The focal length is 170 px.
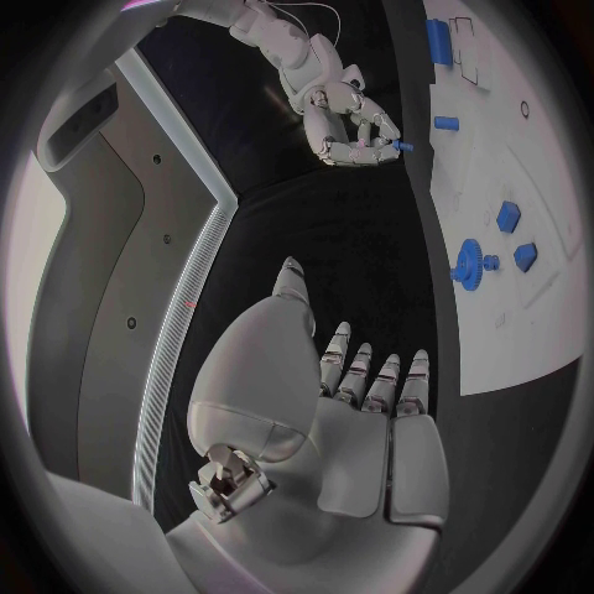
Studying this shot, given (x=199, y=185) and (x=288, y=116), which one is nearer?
(x=288, y=116)

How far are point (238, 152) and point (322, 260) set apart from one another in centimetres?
133.5

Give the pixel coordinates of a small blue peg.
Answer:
[404,145]

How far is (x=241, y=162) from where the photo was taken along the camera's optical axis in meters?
1.440

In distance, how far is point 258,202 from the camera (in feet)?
4.841

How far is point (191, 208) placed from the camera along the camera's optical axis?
121.6 cm

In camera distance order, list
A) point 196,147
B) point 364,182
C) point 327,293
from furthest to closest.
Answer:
point 196,147 → point 364,182 → point 327,293

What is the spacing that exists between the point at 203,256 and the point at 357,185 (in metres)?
1.279

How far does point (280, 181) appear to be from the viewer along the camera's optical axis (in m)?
1.528

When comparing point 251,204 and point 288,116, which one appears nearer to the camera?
point 288,116

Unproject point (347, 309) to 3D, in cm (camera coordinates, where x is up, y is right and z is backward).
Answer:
(-4.4, 20.2, -68.1)

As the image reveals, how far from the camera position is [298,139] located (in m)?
1.178

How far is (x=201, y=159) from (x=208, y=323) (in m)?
1.311

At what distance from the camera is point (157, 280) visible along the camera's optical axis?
99.3 centimetres

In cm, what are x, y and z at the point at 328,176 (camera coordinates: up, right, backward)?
(78.4, 23.9, -120.3)

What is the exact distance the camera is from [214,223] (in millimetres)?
1372

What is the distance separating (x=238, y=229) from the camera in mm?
1386

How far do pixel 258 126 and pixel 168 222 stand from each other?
100.4 centimetres
